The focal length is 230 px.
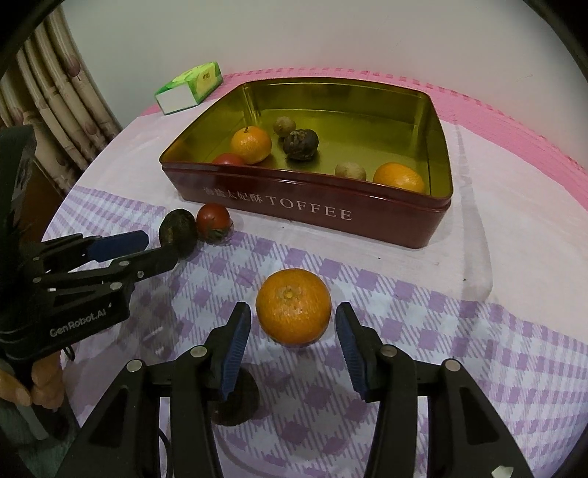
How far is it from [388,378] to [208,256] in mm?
150

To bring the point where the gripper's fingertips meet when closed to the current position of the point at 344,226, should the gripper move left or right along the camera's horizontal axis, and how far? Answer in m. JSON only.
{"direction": "right", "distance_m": 0.036}

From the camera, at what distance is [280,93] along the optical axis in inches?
9.57

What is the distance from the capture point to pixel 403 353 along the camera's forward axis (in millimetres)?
72

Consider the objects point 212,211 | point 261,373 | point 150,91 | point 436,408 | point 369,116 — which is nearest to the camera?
point 436,408

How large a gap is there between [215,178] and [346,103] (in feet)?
0.619

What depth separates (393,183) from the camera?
138 millimetres

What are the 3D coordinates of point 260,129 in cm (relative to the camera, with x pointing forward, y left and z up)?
(19.5, 3.0, 11.5)

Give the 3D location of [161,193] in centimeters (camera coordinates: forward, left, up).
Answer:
(22.2, 14.8, 6.4)

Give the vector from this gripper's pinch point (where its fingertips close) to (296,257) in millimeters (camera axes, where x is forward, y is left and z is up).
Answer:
(28, -2, 31)

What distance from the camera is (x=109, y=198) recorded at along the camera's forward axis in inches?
9.95

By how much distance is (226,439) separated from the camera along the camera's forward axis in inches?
3.98

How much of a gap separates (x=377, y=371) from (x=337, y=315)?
0.150 feet

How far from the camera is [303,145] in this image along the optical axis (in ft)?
0.627

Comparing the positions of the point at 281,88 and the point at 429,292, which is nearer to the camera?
the point at 429,292

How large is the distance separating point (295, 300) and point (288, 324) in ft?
0.042

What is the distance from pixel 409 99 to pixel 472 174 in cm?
10.7

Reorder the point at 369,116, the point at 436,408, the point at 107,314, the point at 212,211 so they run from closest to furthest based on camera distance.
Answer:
the point at 436,408, the point at 107,314, the point at 212,211, the point at 369,116

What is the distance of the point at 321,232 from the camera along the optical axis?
16.4 centimetres

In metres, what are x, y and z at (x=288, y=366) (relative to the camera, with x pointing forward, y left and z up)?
(0.122, 0.002, -0.070)

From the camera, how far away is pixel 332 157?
0.668 feet

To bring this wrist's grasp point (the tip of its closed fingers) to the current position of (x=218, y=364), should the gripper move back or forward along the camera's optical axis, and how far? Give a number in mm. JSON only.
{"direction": "back", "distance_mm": 59}

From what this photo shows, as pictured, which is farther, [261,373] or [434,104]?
[434,104]

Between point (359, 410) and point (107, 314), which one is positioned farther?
point (359, 410)

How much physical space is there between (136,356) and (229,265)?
11.1 cm

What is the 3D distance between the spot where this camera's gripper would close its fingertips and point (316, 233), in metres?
0.062

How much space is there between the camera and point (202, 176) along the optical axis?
0.527 ft
